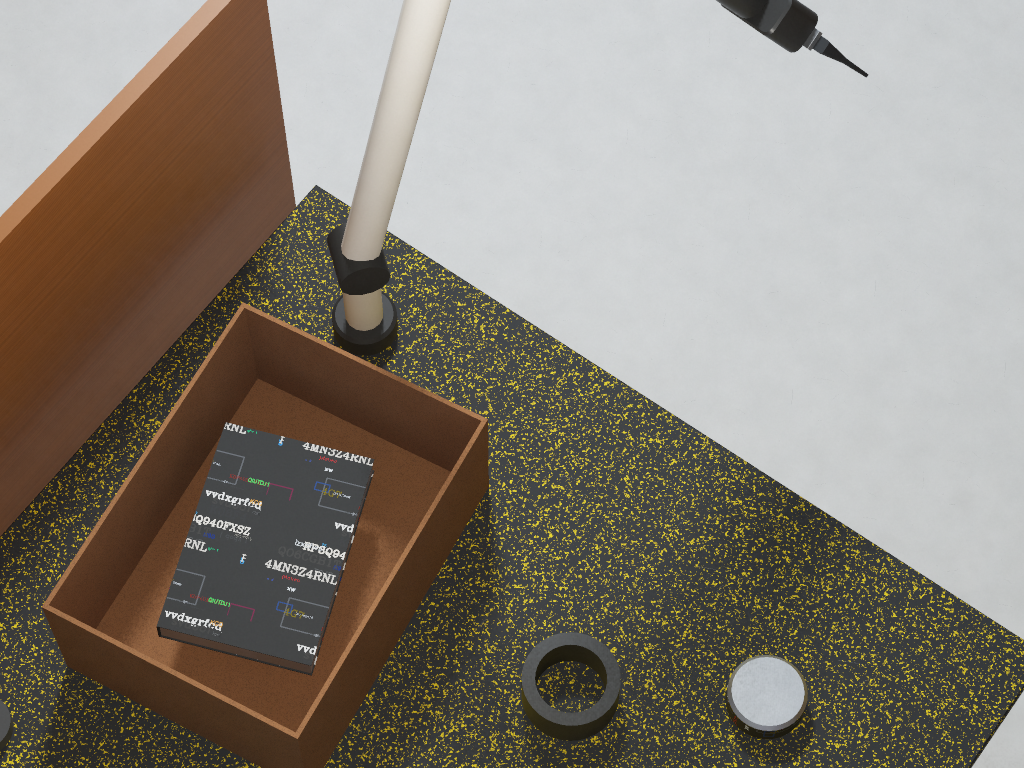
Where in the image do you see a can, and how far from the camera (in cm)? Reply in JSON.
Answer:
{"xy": [766, 697], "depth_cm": 267.8}

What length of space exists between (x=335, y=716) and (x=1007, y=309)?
56.93 inches

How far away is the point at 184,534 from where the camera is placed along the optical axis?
279.6 centimetres

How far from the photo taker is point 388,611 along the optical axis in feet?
8.65

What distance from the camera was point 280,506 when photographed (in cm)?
270.3

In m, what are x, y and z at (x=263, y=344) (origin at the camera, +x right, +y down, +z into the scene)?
(-0.273, -0.043, 2.793)

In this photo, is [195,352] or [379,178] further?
[195,352]

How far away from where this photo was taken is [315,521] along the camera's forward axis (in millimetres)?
2697

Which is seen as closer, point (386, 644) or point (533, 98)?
point (386, 644)

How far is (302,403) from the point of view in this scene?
9.414 ft

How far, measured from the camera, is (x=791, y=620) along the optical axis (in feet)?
9.04

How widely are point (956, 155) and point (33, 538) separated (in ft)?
5.34

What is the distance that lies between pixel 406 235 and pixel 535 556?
1030 millimetres

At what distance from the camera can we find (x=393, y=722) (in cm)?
270.1

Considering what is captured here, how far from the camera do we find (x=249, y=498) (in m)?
2.71

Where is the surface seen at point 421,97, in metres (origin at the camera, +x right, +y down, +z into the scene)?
(-0.089, -0.282, 2.496)

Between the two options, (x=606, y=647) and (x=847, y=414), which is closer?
(x=606, y=647)

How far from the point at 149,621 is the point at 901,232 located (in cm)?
145.1
